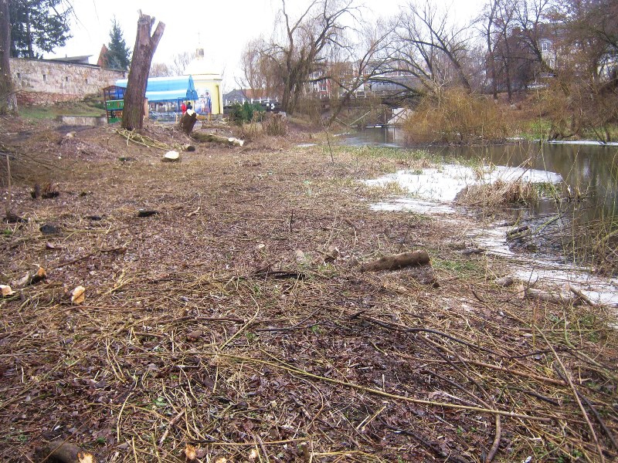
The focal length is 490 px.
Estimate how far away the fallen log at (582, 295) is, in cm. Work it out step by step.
Opposite edges: (568, 285), (595, 307)
True span: about 25.7 cm
Span in the image = sqrt((595 - 568)^2 + (307 - 285)^2) = 35 px
Distance from the camera = focal length * true span / span in the image = 490 * 25.7 / 35 = 359.8 cm
